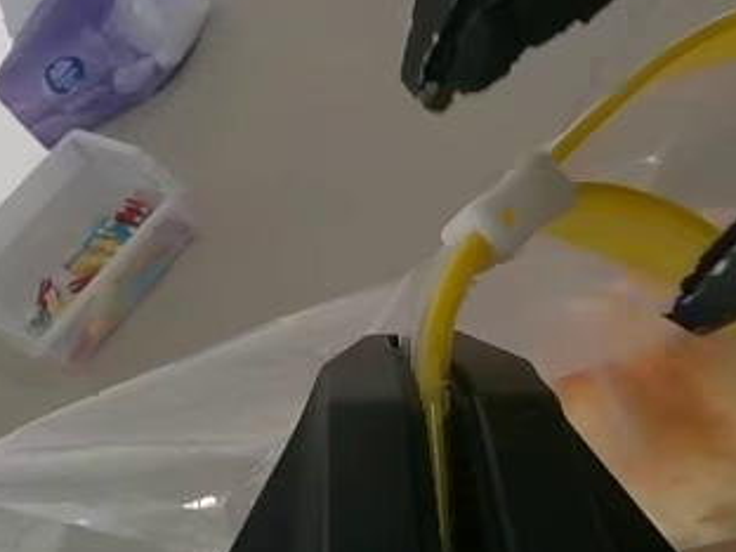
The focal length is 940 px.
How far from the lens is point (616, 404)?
0.172 meters

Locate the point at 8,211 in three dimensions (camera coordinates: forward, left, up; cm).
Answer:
(47.1, 18.6, 3.4)

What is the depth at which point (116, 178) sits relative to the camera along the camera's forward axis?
1.524 ft

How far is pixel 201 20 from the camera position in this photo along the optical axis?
1.986 ft

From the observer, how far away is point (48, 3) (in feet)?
1.906

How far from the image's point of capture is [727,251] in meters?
0.086

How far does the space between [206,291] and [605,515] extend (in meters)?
0.338

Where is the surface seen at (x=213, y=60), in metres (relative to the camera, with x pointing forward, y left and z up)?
(0.564, 0.095, 0.132)

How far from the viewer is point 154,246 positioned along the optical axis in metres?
0.419

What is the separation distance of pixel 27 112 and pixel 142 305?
24.9 centimetres

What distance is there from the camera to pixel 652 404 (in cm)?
16.9

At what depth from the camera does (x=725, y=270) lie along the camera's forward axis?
0.087 metres

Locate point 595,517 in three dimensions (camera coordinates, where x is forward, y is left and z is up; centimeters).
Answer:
(6.8, -1.6, -1.8)

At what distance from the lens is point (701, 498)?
17.4 cm
